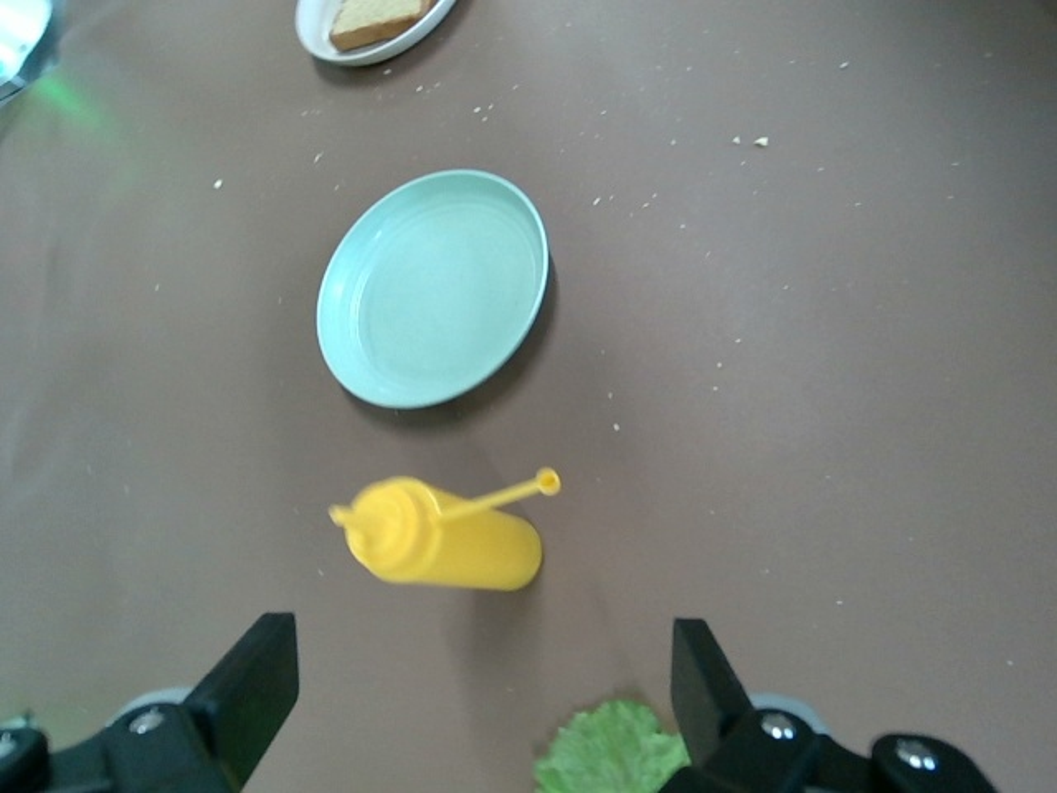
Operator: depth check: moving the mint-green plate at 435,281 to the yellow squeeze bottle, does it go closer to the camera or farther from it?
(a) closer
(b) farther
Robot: a
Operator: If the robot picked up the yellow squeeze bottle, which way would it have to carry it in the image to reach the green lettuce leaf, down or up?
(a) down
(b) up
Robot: a
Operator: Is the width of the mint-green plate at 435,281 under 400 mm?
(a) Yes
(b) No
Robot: a
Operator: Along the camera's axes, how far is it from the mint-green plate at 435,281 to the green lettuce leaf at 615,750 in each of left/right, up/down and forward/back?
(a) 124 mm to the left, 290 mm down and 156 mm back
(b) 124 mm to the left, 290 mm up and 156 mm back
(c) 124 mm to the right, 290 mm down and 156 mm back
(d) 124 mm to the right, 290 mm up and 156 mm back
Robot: c
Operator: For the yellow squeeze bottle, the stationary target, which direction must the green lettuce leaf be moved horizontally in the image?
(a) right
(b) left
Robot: b
